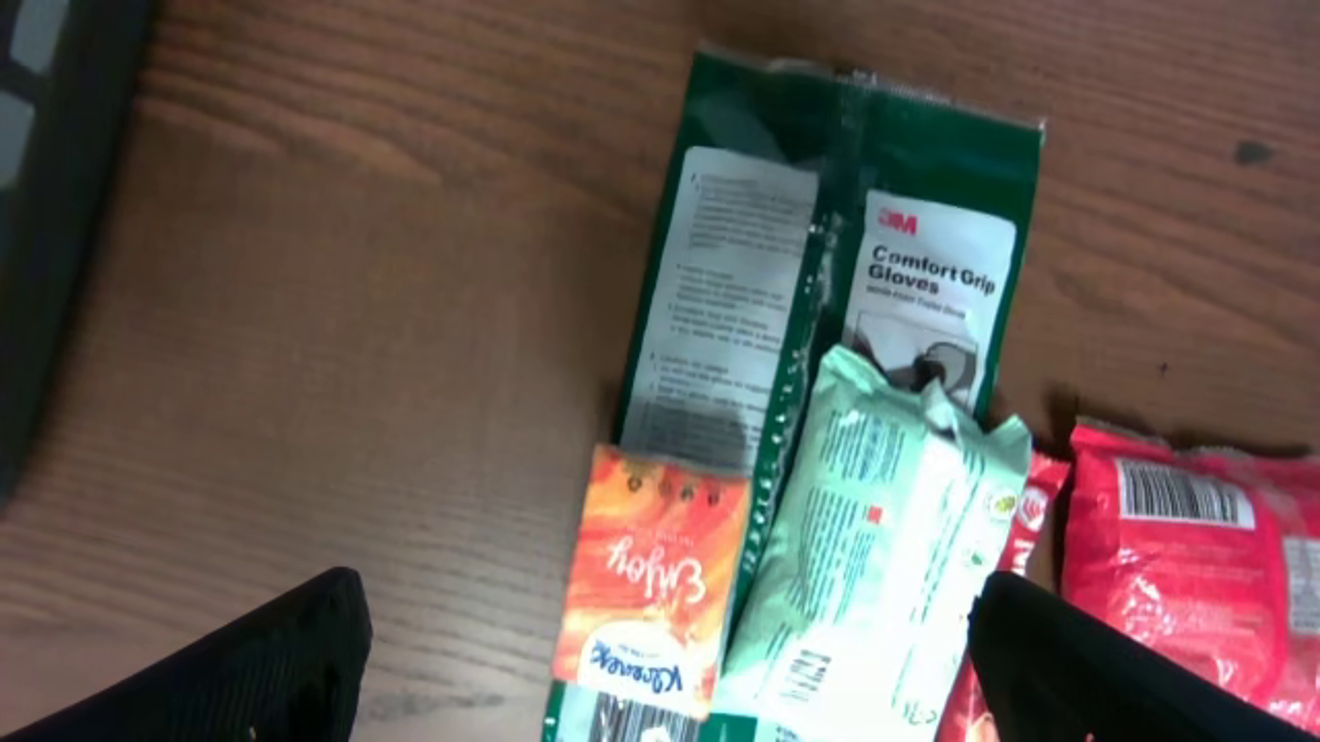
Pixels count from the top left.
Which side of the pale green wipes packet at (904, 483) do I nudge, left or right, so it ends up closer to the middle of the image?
Right
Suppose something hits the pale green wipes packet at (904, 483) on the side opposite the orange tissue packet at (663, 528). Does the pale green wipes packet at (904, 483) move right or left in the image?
Left
